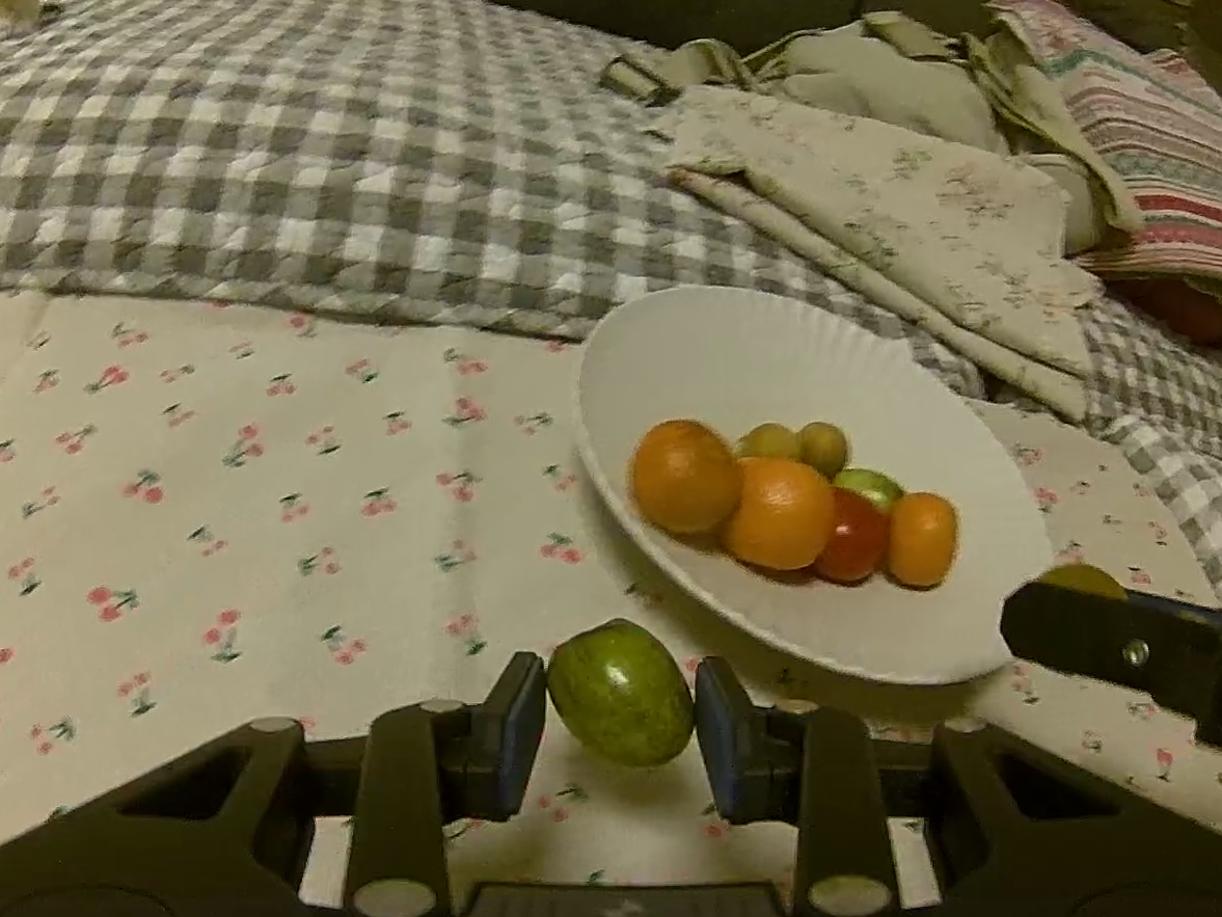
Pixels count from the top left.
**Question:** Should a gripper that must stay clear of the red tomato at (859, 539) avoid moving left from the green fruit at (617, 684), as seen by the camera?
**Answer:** No

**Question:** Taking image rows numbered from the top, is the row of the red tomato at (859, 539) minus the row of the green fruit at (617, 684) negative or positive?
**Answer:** Negative

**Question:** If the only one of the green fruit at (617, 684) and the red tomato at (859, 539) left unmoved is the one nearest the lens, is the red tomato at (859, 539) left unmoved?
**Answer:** No

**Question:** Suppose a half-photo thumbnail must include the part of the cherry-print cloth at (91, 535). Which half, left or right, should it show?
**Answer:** Left

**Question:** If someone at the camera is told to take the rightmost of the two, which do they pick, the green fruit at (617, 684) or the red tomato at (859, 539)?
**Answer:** The red tomato

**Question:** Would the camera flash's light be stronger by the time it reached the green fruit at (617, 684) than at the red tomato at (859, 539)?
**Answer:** Yes

